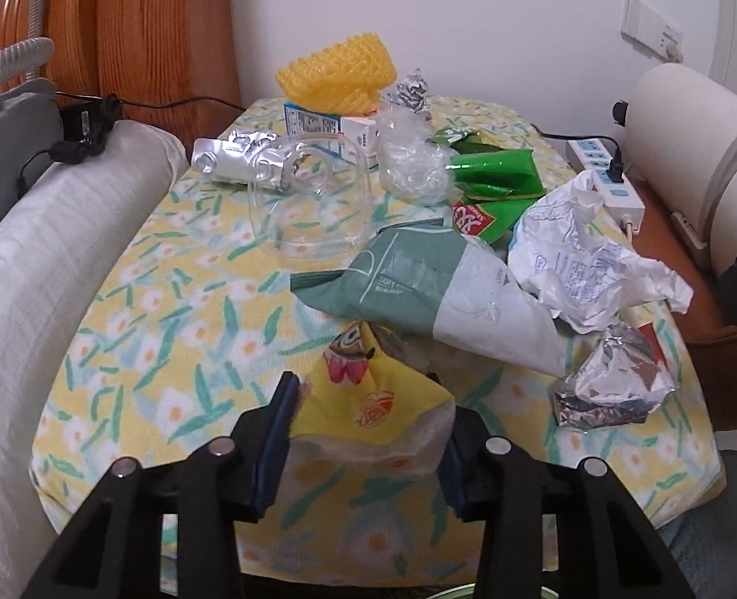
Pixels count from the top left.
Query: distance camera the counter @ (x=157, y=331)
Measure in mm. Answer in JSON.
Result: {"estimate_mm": 148}
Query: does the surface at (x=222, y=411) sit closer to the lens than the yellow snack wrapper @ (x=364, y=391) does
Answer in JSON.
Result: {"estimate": false}
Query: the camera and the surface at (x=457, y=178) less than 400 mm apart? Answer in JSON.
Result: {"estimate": true}
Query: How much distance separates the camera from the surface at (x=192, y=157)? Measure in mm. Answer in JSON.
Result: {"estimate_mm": 204}
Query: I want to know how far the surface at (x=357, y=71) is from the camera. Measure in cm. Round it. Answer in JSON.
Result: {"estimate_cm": 20}
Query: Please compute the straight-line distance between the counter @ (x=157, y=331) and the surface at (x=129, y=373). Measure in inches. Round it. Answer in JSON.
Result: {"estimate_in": 1}
